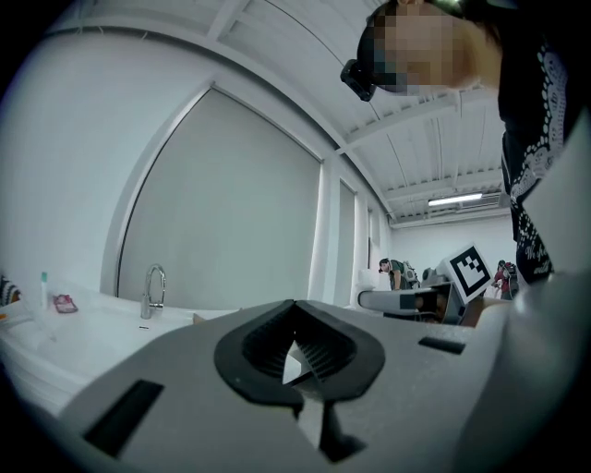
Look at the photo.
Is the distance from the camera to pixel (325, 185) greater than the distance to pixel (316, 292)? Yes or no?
Yes
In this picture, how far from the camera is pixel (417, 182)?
2.46 m
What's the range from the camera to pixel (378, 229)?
3.07 m
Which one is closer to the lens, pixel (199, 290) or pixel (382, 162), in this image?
Pixel (199, 290)
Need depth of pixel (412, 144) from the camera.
1.61 m
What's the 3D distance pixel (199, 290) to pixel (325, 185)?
1.74 m
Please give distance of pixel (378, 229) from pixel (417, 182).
1.46 m
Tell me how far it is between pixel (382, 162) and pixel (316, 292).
2.50 m
